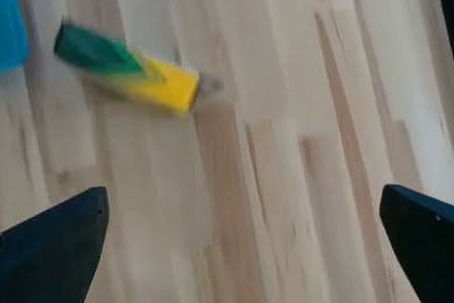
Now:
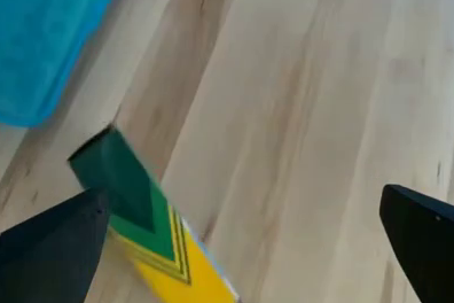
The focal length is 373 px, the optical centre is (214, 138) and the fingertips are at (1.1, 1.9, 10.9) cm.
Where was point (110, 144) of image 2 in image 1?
[71, 31]
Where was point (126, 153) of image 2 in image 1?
[88, 33]
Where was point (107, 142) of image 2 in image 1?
[68, 32]
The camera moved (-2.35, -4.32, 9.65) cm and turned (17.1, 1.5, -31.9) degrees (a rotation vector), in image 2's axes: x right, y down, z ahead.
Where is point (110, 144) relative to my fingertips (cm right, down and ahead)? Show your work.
Match in image 1: (71, 31)
Lens distortion: small
Corrected for the turn = (71, 31) rotated by (-17.1, -1.5, 31.9) degrees = (115, 82)
Shift in y = 82 - 144 = -62 px
Pixels from centre = 82 - 138 = -56 px
Depth = (focal length * move down - pixels from centre * move ahead) / shift = (373 * (-4.32) - (-56) * 9.65) / (-62) = (-1611.36 - (-540.4)) / (-62) = -1070.96 / (-62) = 17.3 cm
Right of the camera = (x - centre x) * depth / focal length = (110 - 214) * 17.3 / 373 = -4.8 cm
Down from the camera = (y - centre y) * depth / focal length = (144 - 138) * 17.3 / 373 = 0.3 cm
From the fingertips = (right, down, depth) - fingertips = (-4.8, 0.3, 17.3) - (1.1, 1.9, 10.9) = (-5.9, -1.6, 6.4) cm
Between the fingers? no
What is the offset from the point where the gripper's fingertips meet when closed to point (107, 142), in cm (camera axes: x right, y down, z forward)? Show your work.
Match in image 1: (68, 32)
Lens distortion: small
Corrected for the turn = (68, 32) rotated by (-17.1, -1.5, 31.9) degrees = (112, 81)
Shift in y = 81 - 142 = -61 px
Pixels from centre = 81 - 138 = -57 px
Depth = (focal length * move down - pixels from centre * move ahead) / shift = (373 * (-4.32) - (-57) * 9.65) / (-61) = (-1611.36 - (-550.05)) / (-61) = -1061.31 / (-61) = 17.4 cm
Right of the camera = (x - centre x) * depth / focal length = (107 - 214) * 17.4 / 373 = -5.0 cm
Down from the camera = (y - centre y) * depth / focal length = (142 - 138) * 17.4 / 373 = 0.2 cm
From the fingertips = (right, down, depth) - fingertips = (-5.0, 0.2, 17.4) - (1.1, 1.9, 10.9) = (-6.1, -1.7, 6.5) cm
Between the fingers? no
